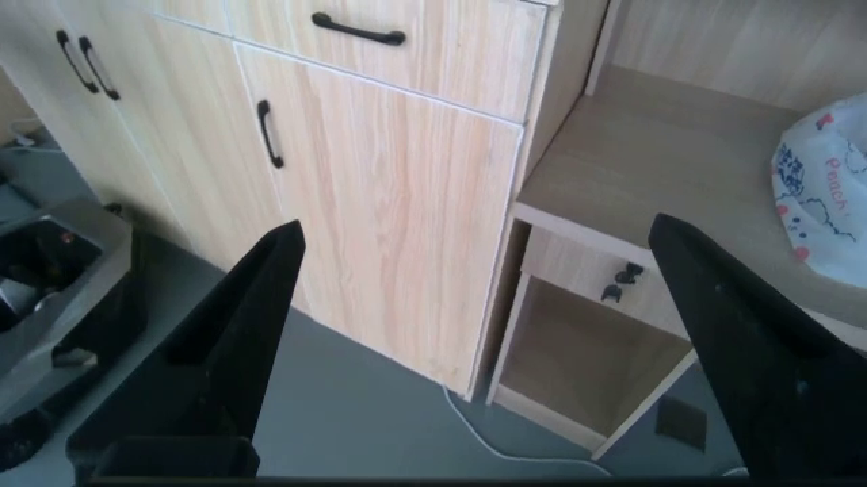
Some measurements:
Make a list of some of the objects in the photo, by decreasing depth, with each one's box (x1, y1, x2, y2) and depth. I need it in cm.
1. black metal device: [0, 199, 148, 471], 106.1 cm
2. light wooden cabinet: [0, 0, 190, 248], 89.1 cm
3. light wooden cabinet: [61, 0, 283, 269], 74.4 cm
4. light wooden cabinet: [489, 0, 867, 459], 71.0 cm
5. light wooden cabinet: [237, 46, 522, 390], 66.8 cm
6. white printed bag: [772, 93, 867, 288], 52.7 cm
7. black metal device: [649, 215, 867, 479], 7.8 cm

